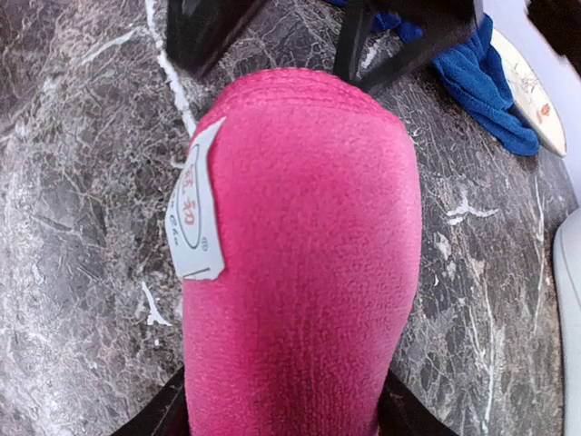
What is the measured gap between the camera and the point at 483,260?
172 millimetres

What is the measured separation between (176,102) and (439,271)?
0.519 ft

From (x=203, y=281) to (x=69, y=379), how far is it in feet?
0.250

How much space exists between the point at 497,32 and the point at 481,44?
16.1 cm

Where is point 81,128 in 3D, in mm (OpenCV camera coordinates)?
(-84, -38, 108)

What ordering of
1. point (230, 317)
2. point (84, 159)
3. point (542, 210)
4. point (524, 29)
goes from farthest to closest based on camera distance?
1. point (524, 29)
2. point (542, 210)
3. point (84, 159)
4. point (230, 317)

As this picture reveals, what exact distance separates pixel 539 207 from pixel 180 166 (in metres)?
0.316

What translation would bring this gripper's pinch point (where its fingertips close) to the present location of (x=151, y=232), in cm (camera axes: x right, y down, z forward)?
(-4.9, -4.7, 1.4)

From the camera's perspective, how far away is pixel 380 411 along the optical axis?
7.2 cm

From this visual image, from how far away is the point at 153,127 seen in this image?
0.394 feet

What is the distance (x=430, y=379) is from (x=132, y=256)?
14.9 cm

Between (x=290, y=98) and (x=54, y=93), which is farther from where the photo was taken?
(x=54, y=93)

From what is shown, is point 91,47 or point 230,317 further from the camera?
point 91,47

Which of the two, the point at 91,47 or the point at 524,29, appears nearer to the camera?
the point at 91,47

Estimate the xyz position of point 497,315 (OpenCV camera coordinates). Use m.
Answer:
(0.141, 0.064, 0.164)

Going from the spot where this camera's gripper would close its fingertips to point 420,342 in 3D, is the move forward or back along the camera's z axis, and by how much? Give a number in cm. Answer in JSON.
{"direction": "forward", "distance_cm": 4.2}

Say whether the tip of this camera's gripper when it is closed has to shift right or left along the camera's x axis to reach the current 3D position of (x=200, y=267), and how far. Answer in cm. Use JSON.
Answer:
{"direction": "left", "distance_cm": 1.6}

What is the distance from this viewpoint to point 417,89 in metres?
0.200

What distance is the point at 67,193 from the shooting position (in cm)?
9.9

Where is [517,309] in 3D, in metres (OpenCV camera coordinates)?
(0.172, 0.066, 0.176)

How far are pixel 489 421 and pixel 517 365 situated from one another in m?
0.049

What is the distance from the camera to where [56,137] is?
10.3cm

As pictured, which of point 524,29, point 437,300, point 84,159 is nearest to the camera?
point 84,159

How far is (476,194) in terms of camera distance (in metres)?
0.189

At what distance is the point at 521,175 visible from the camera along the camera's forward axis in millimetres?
233

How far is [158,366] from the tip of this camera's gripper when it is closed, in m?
0.043

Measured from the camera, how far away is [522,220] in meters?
0.210
